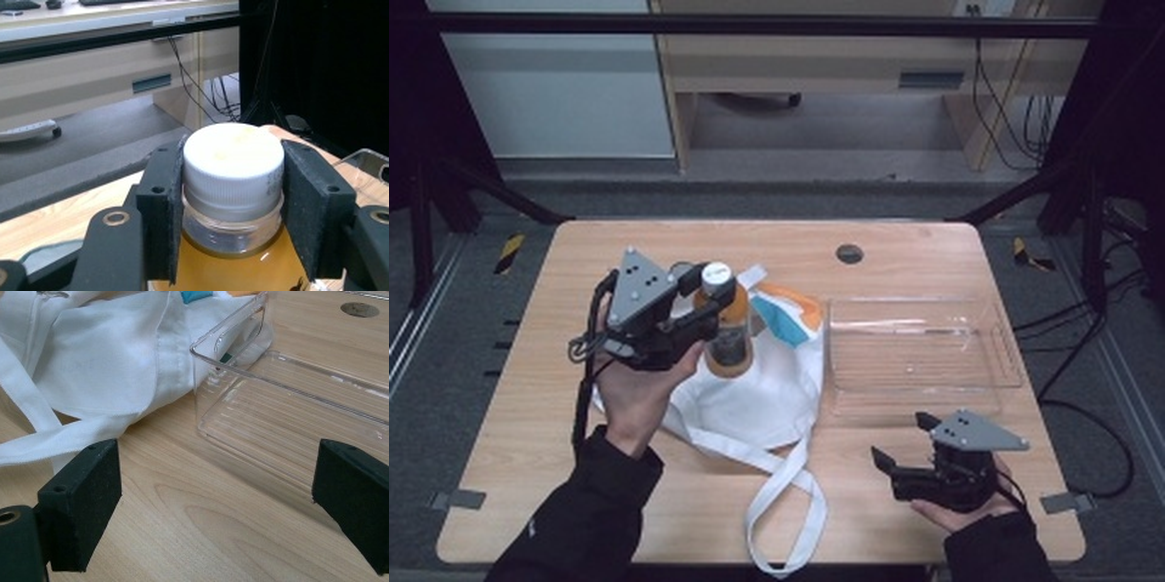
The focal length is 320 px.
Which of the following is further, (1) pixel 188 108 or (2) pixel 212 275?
(1) pixel 188 108

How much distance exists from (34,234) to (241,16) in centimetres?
120.1

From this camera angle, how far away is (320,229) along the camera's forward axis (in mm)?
70

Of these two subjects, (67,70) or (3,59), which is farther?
(67,70)

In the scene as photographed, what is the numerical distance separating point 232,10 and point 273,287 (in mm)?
1580

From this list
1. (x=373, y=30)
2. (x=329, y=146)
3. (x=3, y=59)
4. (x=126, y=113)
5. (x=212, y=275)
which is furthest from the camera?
(x=126, y=113)

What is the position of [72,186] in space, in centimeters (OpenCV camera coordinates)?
(-58.2, 19.8, 151.2)

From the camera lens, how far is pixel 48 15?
4.141ft

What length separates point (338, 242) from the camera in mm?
71

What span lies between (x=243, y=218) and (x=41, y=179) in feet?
5.481

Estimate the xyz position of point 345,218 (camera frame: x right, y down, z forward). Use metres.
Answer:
(0.033, 0.016, 0.069)

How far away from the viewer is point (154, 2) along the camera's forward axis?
154.0 centimetres

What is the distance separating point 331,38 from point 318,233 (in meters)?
1.563

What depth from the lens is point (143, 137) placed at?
1.900 metres

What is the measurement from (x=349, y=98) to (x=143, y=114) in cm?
128.5

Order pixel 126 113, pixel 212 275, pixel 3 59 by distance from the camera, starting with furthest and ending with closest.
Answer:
pixel 126 113 → pixel 3 59 → pixel 212 275

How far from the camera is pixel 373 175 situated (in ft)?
1.609

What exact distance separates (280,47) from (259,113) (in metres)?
0.335

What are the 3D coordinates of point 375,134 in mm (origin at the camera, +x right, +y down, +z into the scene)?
(806, -48, 1390)

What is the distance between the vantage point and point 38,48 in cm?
97.7

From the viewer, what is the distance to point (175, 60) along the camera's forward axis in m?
1.626

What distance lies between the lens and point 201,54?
1691 mm

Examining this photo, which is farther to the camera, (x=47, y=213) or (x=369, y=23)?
(x=369, y=23)
